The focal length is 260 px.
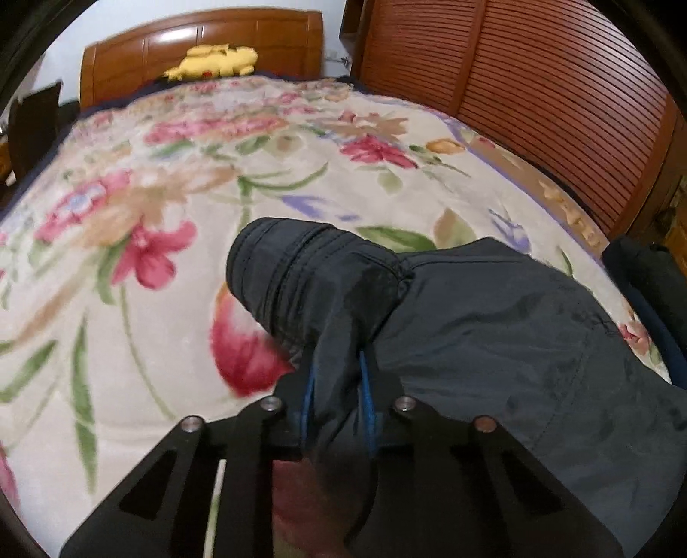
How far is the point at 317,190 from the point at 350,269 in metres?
0.21

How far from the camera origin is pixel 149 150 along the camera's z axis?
377 mm

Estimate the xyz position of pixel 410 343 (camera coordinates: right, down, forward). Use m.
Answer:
(0.041, 0.034, 0.151)

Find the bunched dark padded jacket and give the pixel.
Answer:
(494, 326)

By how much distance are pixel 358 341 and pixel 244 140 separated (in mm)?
449

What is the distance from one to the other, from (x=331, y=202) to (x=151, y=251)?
0.667 ft

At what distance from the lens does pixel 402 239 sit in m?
0.27

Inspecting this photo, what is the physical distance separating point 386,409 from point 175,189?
35.2cm

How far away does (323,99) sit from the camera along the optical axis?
747 millimetres

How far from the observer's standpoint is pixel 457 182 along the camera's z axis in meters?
0.39

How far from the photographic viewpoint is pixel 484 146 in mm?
466

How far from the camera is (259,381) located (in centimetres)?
15.4

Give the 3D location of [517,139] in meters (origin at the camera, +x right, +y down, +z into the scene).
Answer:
(0.535, -0.443, 0.579)

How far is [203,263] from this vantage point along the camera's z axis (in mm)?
209

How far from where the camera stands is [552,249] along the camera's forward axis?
313 mm

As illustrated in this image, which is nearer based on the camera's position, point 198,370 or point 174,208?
point 198,370

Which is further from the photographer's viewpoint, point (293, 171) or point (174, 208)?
point (293, 171)

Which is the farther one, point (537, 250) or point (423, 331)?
point (537, 250)
